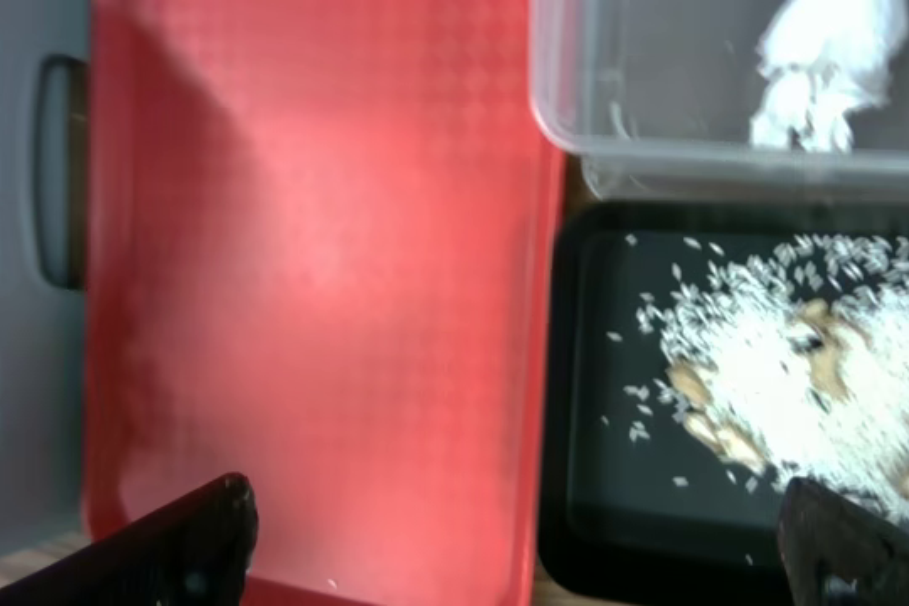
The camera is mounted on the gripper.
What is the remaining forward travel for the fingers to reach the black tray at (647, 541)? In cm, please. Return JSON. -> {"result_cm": 13.6}
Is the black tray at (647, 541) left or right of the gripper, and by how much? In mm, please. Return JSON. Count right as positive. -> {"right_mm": 68}
